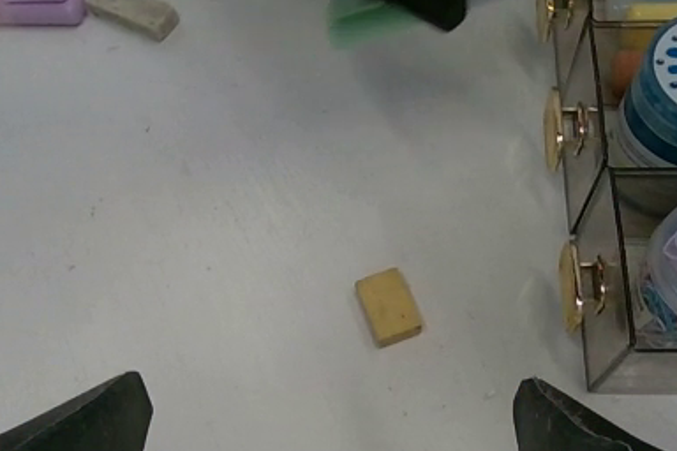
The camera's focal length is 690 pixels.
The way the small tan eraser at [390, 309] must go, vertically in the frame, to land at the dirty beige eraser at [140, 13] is up.
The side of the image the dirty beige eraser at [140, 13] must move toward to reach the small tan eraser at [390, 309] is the right.
